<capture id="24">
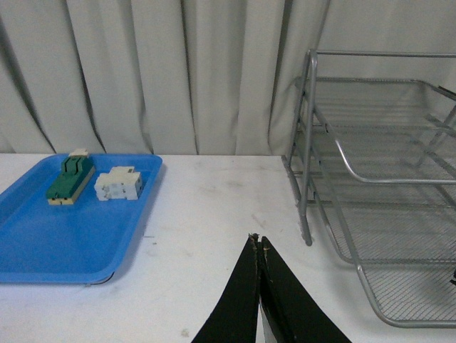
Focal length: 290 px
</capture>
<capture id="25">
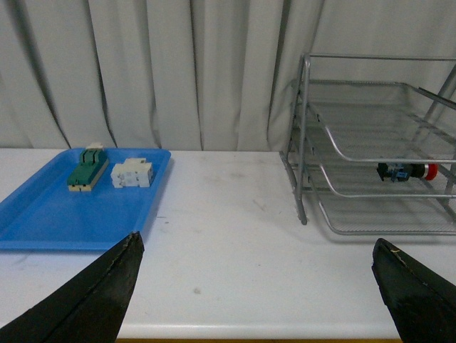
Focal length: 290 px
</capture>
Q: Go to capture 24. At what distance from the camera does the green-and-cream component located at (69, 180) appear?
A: 551 millimetres
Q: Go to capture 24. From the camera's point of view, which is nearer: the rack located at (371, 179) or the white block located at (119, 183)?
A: The rack
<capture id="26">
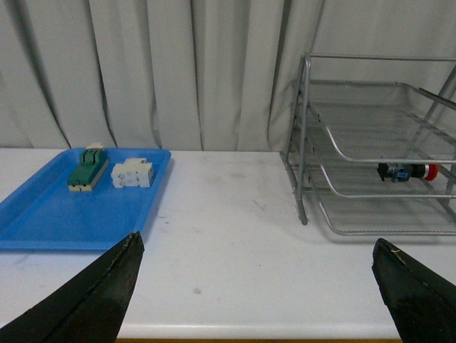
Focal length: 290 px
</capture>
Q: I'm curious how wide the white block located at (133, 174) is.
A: 84 millimetres
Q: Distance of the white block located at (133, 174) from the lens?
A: 591 millimetres
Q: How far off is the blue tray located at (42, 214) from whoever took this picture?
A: 525 millimetres
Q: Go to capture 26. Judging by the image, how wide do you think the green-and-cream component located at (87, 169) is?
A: 57 millimetres
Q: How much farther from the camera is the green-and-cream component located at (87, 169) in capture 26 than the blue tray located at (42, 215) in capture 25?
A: 88 millimetres
